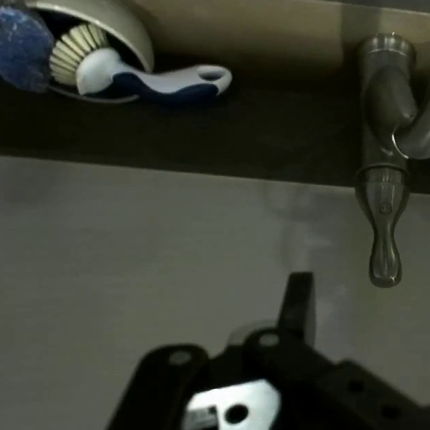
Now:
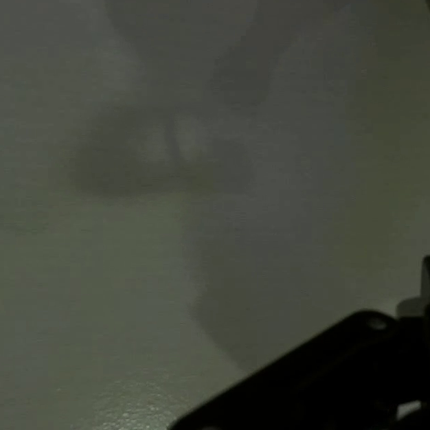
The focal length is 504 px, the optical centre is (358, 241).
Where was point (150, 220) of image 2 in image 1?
[244, 333]
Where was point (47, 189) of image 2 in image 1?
[192, 324]
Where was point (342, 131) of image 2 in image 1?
[342, 269]
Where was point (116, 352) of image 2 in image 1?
hidden
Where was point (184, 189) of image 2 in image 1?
[261, 313]
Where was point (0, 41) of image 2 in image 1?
[170, 254]
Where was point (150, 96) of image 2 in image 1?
[241, 268]
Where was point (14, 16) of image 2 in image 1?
[176, 242]
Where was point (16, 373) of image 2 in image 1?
out of view
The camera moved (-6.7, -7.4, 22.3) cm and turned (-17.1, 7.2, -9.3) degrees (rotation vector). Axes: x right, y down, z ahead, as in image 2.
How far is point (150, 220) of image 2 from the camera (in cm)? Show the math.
In image 1: (244, 333)
Lens distortion: small
With the camera's turn undone = (244, 333) rotated by (17.1, -7.2, 9.3) degrees = (174, 157)
Disparity in y = 157 − 220 = -63 px
Pixels from centre = 157 − 241 = -84 px
Depth = (focal length × move down − pixels from centre × move ahead) ÷ disparity = (504 × (-7.4) − (-84) × 22.3) ÷ (-63) = (-3729.6 − (-1873.2)) ÷ (-63) = -1856.4 ÷ (-63) = 29.5 cm
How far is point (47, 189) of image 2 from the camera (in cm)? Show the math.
In image 1: (192, 324)
Lens distortion: small
With the camera's turn undone = (192, 324) rotated by (17.1, -7.2, 9.3) degrees = (118, 138)
Disparity in x = 118 − 47 = 71 px
Pixels from centre = 118 − 358 = -240 px
Depth = (focal length × move right − pixels from centre × move ahead) ÷ disparity = (504 × (-6.7) − (-240) × 22.3) ÷ 71 = (-3376.8 − (-5352)) ÷ 71 = 1975.2 ÷ 71 = 27.8 cm
